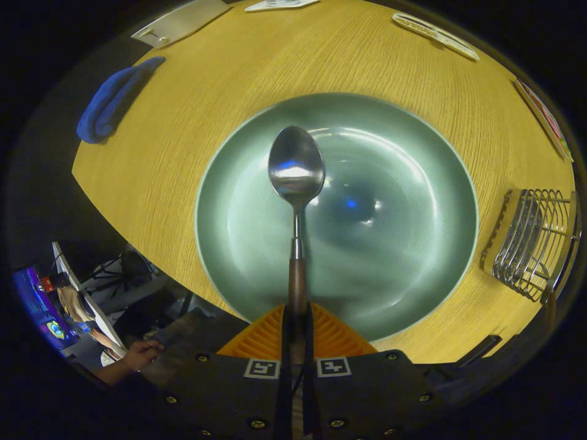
The depth of point (281, 193) is 6 inches.
The distance between the lens and the green plate located at (403, 244) is 5 inches.
Straight-line distance, the wooden bench located at (178, 152) to point (374, 233): 8 inches.
Measured from the camera, the spoon located at (296, 183) is 5 inches away.
In terms of distance to the camera, between point (374, 233) and the wooden bench located at (178, 152) the larger belongs to the wooden bench located at (178, 152).
In terms of distance to the camera, between point (136, 180) and point (359, 93) the larger belongs to point (136, 180).
Point (251, 249) lies at roughly 6 inches from the camera.
